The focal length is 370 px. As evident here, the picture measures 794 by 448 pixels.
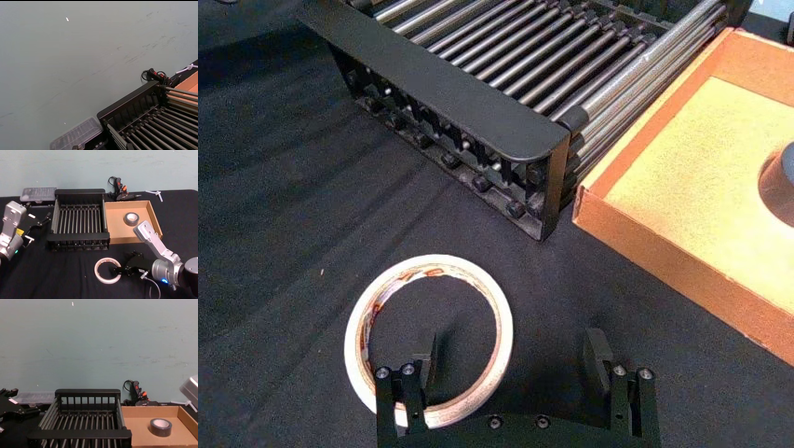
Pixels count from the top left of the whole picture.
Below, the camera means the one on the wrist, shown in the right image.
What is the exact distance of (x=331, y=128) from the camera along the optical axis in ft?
1.02

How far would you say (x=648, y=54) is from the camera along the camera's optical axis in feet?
0.68

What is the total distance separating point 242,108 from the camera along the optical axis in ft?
1.10

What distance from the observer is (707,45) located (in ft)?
0.90

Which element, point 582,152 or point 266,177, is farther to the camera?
point 266,177

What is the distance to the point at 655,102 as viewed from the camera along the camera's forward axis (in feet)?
0.79

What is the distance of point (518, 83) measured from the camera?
303 mm

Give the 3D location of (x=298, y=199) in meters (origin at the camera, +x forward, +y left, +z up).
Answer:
(0.271, 0.149, 0.022)

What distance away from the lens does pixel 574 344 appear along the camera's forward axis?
20.1 cm

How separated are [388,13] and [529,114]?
0.20 meters

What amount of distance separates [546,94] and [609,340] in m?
0.20

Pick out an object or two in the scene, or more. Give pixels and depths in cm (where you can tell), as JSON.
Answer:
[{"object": "black box", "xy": [441, 79], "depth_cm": 19.3}, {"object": "brown box", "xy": [682, 178], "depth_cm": 25.5}, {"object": "white tape", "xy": [428, 328]}]

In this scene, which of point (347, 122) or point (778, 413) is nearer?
point (778, 413)

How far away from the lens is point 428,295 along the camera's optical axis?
223mm

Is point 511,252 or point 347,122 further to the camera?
point 347,122

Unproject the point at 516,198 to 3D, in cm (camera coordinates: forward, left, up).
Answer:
(23.2, -1.1, 2.0)

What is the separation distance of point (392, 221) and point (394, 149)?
7.0 centimetres

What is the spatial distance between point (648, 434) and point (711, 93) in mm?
277
